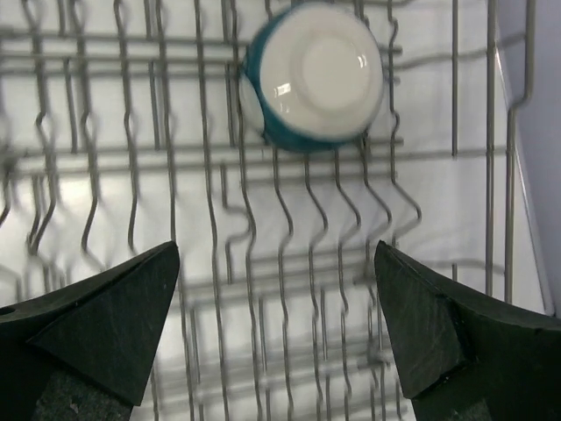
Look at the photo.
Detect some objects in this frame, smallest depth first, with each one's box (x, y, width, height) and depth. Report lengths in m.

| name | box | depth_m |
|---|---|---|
| white and teal bowl | [239, 2, 145, 151] | 0.232 |
| gray wire dish rack | [0, 0, 544, 420] | 0.268 |

